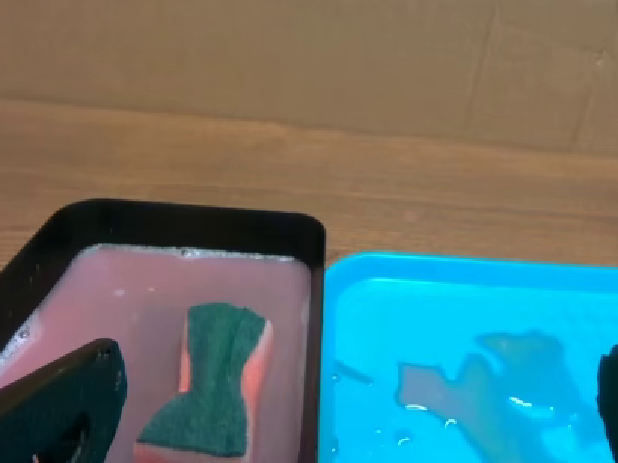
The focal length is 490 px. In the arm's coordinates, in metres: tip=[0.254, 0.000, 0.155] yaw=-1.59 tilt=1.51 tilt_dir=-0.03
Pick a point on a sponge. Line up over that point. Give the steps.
Sponge: at (199, 430)
Where the gripper would land: below the picture
Offset right in the picture ≈ -0.057 m
Offset up in the picture ≈ 0.073 m
Picture right, in the arm's axes = (cos(yaw), sin(yaw)) = (cos(-1.59), sin(-1.59)) = (-0.019, -1.000)
Picture up, in the arm's axes = (-sin(yaw), cos(yaw)) = (1.000, -0.019)
Move = offset right × picture right + offset up × picture up = -0.057 × (-0.019, -1.000) + 0.073 × (1.000, -0.019) = (0.074, 0.056) m
Goal = tip + move = (0.254, 0.000) + (0.074, 0.056) = (0.328, 0.056) m
Length of the move = √(0.074² + 0.056²) = 0.093 m
Lined up to begin with (within 0.02 m)? 0.093 ≥ 0.02, so no
